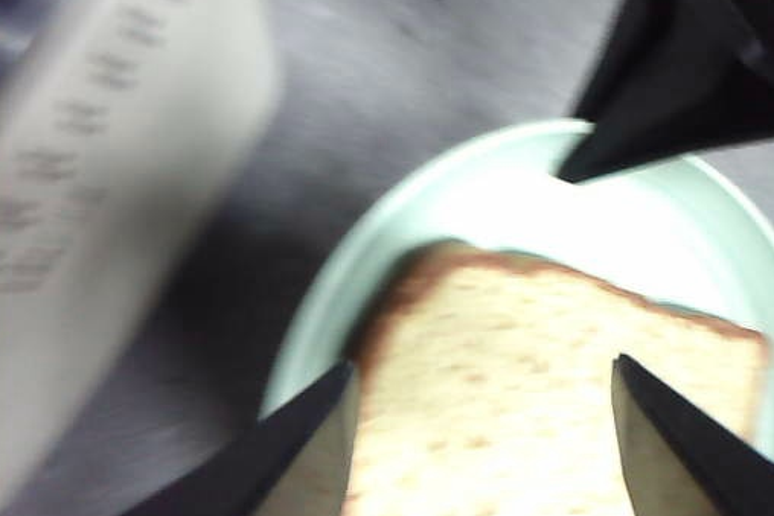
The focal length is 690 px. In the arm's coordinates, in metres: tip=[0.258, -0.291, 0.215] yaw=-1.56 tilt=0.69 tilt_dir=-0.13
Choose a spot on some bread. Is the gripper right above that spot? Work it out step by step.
Bread: at (506, 484)
Going straight down, the gripper lands at: (462, 398)
Offset right in the picture ~ 0.013 m
Offset up in the picture ~ -0.022 m
Picture right, in the arm's axes = (cos(yaw), sin(yaw)) = (cos(-1.56), sin(-1.56)) = (0.011, -1.000)
Picture up, in the arm's axes = (-sin(yaw), cos(yaw)) = (1.000, 0.011)
Move = offset right * picture right + offset up * picture up = 0.013 * (0.011, -1.000) + (-0.022) * (1.000, 0.011) = (-0.022, -0.013) m
New position = tip + move = (0.258, -0.291) + (-0.022, -0.013) = (0.236, -0.304) m
Distance to move = sqrt((-0.022)**2 + (-0.013)**2) = 0.026 m
Lined up (within 0.02 m)? 0.026 >= 0.02, so no
